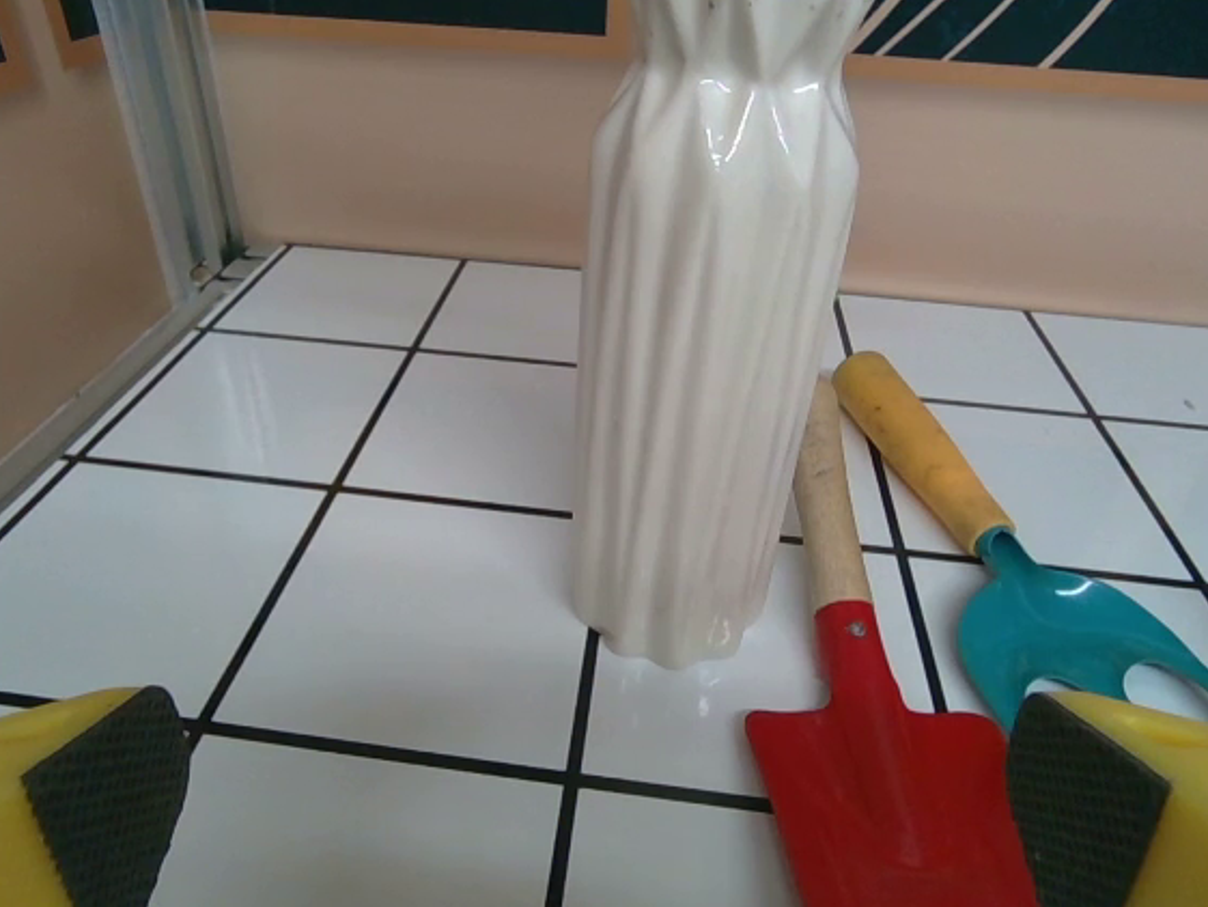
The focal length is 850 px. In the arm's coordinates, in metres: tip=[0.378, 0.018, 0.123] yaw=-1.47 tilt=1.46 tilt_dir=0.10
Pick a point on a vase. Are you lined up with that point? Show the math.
Vase: at (724, 151)
Spot straight below the gripper: below the picture
Gap right in the picture ≈ 0.023 m
Gap up in the picture ≈ 0.105 m
Picture right, in the arm's axes = (cos(yaw), sin(yaw)) = (cos(-1.47), sin(-1.47)) = (0.101, -0.995)
Picture up, in the arm's axes = (-sin(yaw), cos(yaw)) = (0.995, 0.101)
Move = gap right × picture right + gap up × picture up = 0.023 × (0.101, -0.995) + 0.105 × (0.995, 0.101) = (0.107, -0.012) m
Goal = tip + move = (0.378, 0.018) + (0.107, -0.012) = (0.485, 0.006) m
Distance to move = √(0.107² + (-0.012)²) = 0.108 m
Lined up (within 0.02 m)? 0.108 ≥ 0.02, so no
